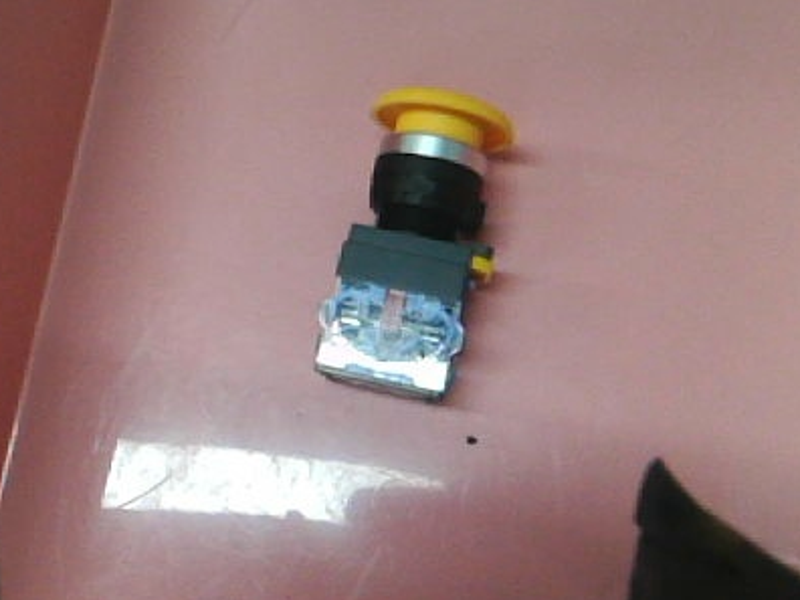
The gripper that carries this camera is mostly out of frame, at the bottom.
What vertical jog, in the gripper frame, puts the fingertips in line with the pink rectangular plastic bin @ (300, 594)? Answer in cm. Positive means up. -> -9.2
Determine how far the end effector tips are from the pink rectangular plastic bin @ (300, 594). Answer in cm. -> 15.4
